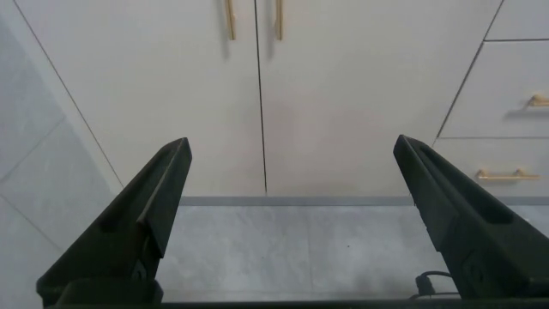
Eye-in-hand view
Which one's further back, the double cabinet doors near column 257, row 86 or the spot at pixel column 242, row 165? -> The spot at pixel column 242, row 165
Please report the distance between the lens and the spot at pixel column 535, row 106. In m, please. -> 0.570 meters
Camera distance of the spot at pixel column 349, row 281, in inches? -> 27.6 inches
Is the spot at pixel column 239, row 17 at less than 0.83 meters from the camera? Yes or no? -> Yes
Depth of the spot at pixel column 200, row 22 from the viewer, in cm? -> 45.3 centimeters
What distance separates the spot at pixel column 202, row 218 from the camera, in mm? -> 831 millimeters
